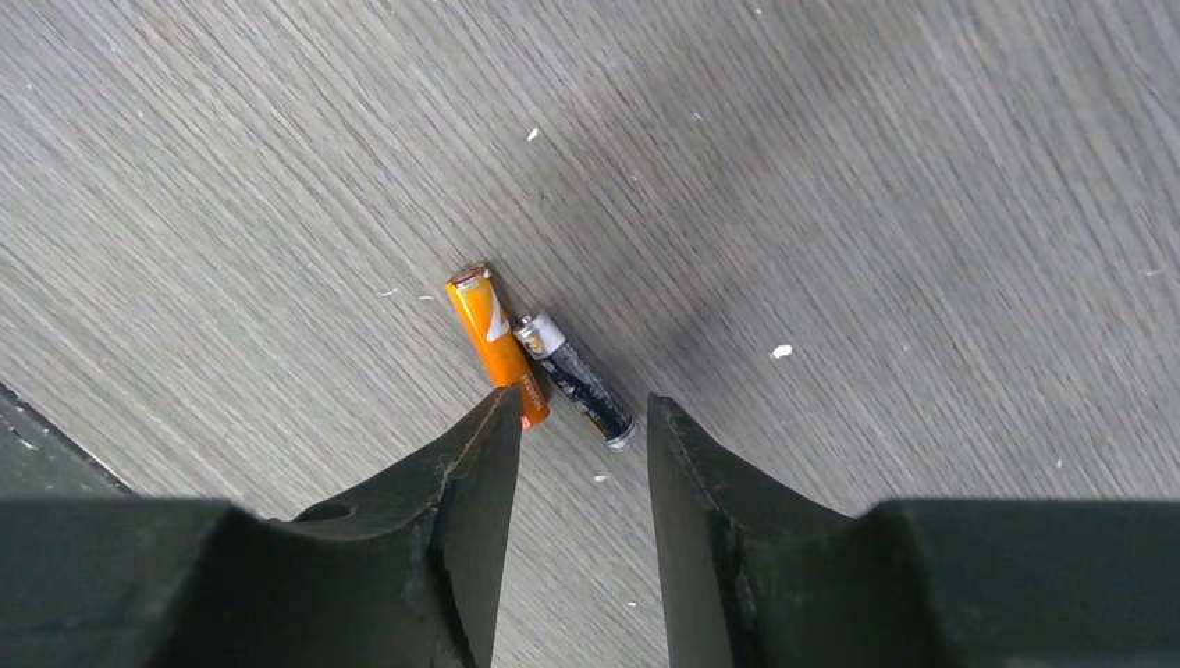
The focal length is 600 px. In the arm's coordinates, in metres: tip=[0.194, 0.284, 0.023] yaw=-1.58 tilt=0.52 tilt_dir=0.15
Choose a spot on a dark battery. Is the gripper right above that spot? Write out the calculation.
Dark battery: pixel (579, 382)
Where the gripper would land: (583, 393)
Error right in the picture ~ -0.001 m
Error up in the picture ~ 0.004 m
Picture right, in the arm's axes = (cos(yaw), sin(yaw)) = (cos(-1.58), sin(-1.58)) = (-0.009, -1.000)
Picture up, in the arm's axes = (-sin(yaw), cos(yaw)) = (1.000, -0.009)
Move = error right * picture right + error up * picture up = -0.001 * (-0.009, -1.000) + 0.004 * (1.000, -0.009) = (0.004, 0.001) m
New position = tip + move = (0.194, 0.284) + (0.004, 0.001) = (0.198, 0.285) m
Length of the move = sqrt(0.004**2 + 0.001**2) = 0.004 m
Lined up (within 0.02 m)? 0.004 < 0.02, so yes
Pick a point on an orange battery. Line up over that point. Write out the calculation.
Orange battery: pixel (469, 285)
Where the gripper would land: (583, 393)
Error right in the picture ~ -0.027 m
Error up in the picture ~ 0.030 m
Picture right, in the arm's axes = (cos(yaw), sin(yaw)) = (cos(-1.58), sin(-1.58)) = (-0.009, -1.000)
Picture up, in the arm's axes = (-sin(yaw), cos(yaw)) = (1.000, -0.009)
Move = error right * picture right + error up * picture up = -0.027 * (-0.009, -1.000) + 0.030 * (1.000, -0.009) = (0.030, 0.027) m
New position = tip + move = (0.194, 0.284) + (0.030, 0.027) = (0.224, 0.311) m
Length of the move = sqrt(0.030**2 + 0.027**2) = 0.040 m
Already lined up (within 0.02 m)? 0.040 >= 0.02, so no
